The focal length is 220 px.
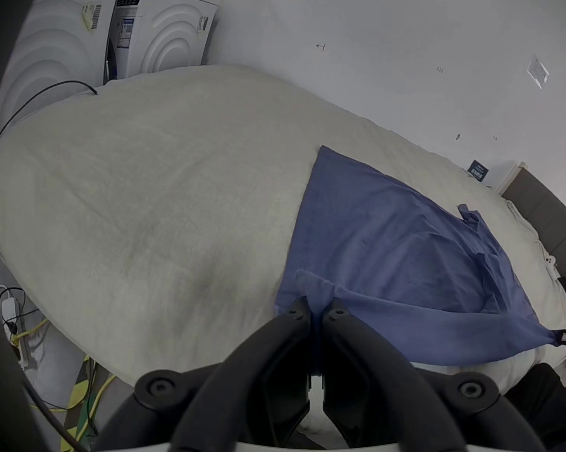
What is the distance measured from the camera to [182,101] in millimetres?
435

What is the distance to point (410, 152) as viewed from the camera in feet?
2.525

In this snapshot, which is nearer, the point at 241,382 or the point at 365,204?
the point at 241,382

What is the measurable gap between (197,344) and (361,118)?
1084mm

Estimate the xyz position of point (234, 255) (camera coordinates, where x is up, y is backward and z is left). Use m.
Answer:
(-0.031, -0.231, 0.051)

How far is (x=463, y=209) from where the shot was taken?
1.653ft

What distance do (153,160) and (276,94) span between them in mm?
579

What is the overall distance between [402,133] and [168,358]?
137.6 cm

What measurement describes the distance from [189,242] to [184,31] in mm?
1027

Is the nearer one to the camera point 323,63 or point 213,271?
point 213,271

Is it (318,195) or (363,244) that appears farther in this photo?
(318,195)

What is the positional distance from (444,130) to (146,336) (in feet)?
4.946

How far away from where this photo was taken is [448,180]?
0.697 meters

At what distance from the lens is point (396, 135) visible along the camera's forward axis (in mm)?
957

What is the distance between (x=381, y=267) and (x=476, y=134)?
139.3 cm

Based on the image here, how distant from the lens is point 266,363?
63mm

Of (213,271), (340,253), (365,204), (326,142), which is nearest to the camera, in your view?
(213,271)

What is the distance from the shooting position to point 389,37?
2.446ft

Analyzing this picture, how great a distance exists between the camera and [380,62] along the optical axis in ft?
2.793

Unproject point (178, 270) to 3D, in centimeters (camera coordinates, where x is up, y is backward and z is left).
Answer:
(-4.4, -19.8, 10.2)

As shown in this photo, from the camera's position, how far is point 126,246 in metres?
0.192

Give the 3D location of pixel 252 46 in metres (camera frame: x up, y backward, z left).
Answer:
(0.976, -0.942, 0.211)

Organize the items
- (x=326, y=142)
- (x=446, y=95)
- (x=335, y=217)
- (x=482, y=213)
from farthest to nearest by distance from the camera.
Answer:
(x=446, y=95)
(x=482, y=213)
(x=326, y=142)
(x=335, y=217)
